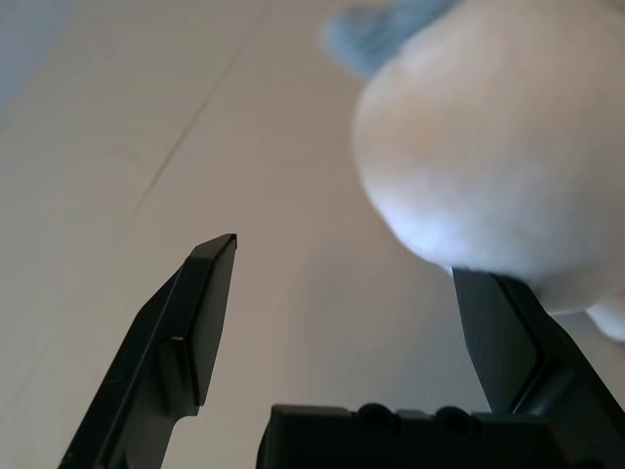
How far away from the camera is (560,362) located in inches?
2.96

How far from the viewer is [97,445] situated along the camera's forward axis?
0.187 feet

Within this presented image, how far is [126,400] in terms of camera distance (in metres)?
0.064

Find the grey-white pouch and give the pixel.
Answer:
[469, 148]

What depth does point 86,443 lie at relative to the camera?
5.7cm
